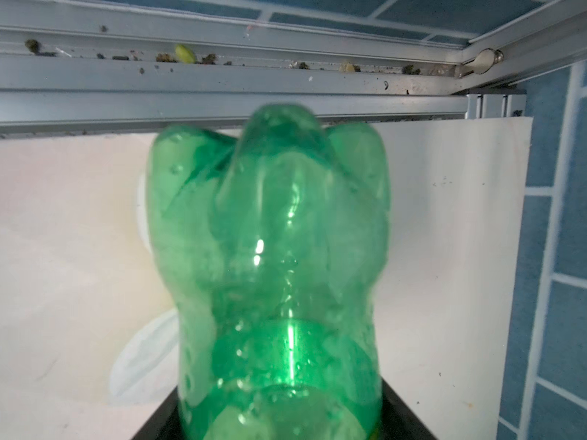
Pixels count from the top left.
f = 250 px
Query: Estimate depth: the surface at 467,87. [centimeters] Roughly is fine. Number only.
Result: 22
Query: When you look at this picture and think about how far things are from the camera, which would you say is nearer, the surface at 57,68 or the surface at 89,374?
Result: surface at 89,374
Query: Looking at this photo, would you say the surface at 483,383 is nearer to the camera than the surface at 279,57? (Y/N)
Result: N
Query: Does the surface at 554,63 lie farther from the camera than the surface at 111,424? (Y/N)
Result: Y
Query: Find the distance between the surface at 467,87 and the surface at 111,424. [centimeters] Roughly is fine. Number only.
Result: 31
